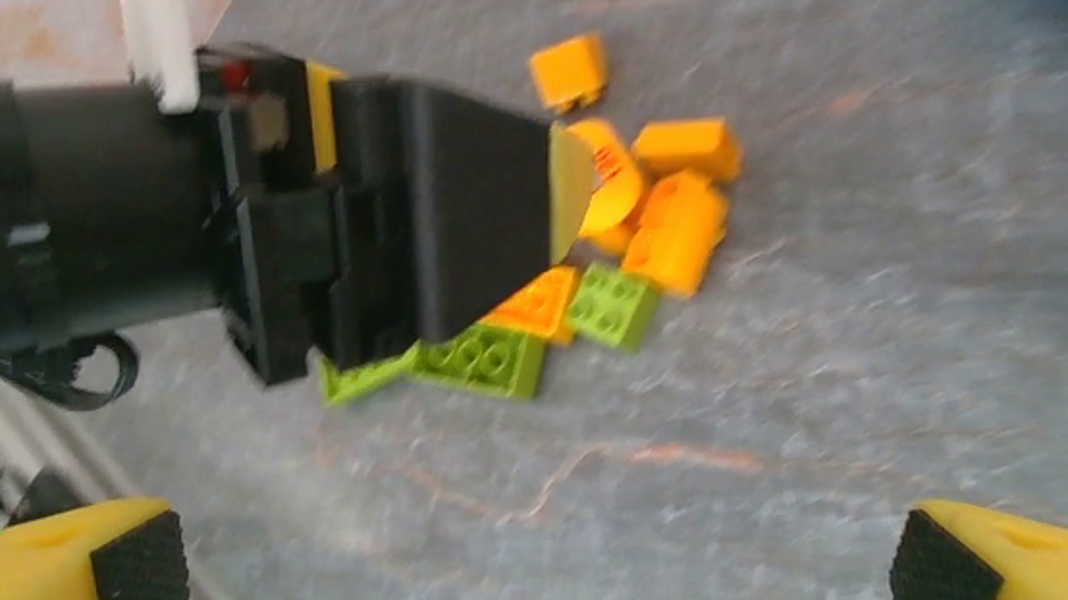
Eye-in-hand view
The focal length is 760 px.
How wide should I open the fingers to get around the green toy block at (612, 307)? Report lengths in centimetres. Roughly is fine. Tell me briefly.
4cm
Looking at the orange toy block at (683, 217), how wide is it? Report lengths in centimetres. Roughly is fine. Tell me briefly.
The orange toy block at (683, 217): about 4cm.
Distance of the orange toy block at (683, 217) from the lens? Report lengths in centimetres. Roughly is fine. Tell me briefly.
Close to 33cm.
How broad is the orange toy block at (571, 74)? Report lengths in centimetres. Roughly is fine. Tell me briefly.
Somewhere near 4cm.
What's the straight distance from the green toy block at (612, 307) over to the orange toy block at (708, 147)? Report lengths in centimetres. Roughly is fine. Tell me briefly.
They're about 8cm apart.
